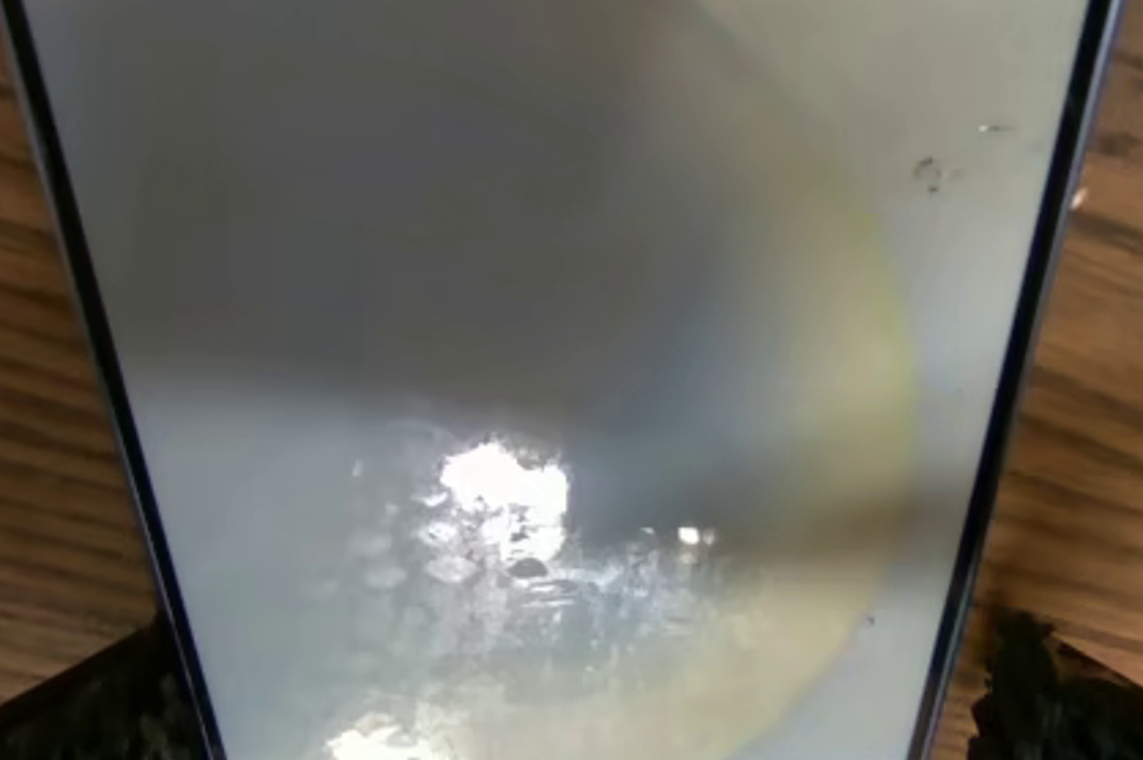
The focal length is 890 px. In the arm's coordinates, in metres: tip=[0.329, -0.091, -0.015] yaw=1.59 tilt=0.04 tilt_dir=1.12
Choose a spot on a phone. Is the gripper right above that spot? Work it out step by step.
Phone: at (559, 154)
Where the gripper would land: (597, 670)
Error right in the picture ≈ -0.003 m
Error up in the picture ≈ 0.055 m
Picture right, in the arm's axes = (cos(yaw), sin(yaw)) = (cos(1.59), sin(1.59)) = (-0.019, 1.000)
Picture up, in the arm's axes = (-sin(yaw), cos(yaw)) = (-1.000, -0.019)
Move = error right × picture right + error up × picture up = -0.003 × (-0.019, 1.000) + 0.055 × (-1.000, -0.019) = (-0.055, -0.004) m
Target = tip + move = (0.329, -0.091) + (-0.055, -0.004) = (0.274, -0.095) m
Distance to move = √((-0.055)² + (-0.004)²) = 0.055 m
Lined up (within 0.02 m)? 0.055 ≥ 0.02, so no
